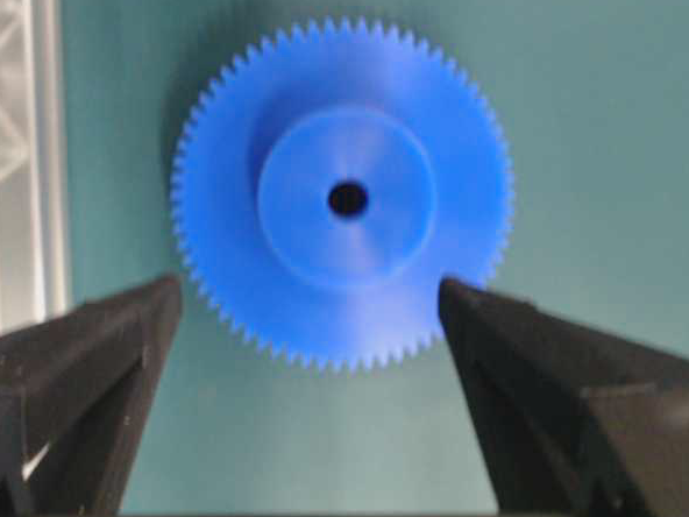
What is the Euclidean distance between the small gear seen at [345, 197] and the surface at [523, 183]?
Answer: 0.063m.
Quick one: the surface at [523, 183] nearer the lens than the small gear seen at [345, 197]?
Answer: No.
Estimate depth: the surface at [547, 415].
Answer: 0.107m.
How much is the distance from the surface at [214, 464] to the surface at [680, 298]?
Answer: 0.148m.
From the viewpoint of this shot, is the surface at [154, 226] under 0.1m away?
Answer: No.
